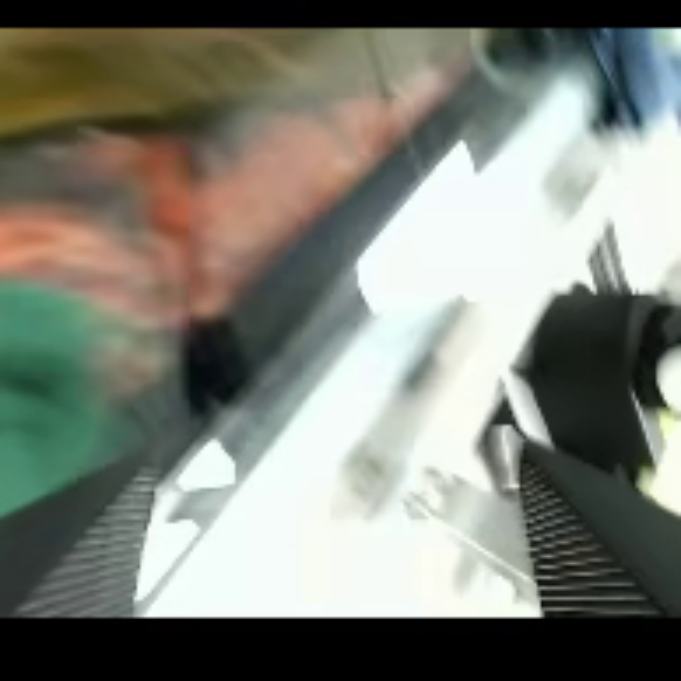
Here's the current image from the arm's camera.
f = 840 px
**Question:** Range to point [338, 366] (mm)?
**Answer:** It's 461 mm away.

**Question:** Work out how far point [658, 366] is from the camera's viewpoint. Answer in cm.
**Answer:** Depth: 52.9 cm.

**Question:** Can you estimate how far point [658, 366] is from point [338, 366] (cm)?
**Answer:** 21.1 cm

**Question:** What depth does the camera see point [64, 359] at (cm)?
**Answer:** The depth is 34.1 cm.

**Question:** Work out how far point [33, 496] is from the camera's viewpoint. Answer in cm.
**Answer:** Estimated at 33.5 cm.

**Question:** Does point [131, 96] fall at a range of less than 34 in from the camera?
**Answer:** yes

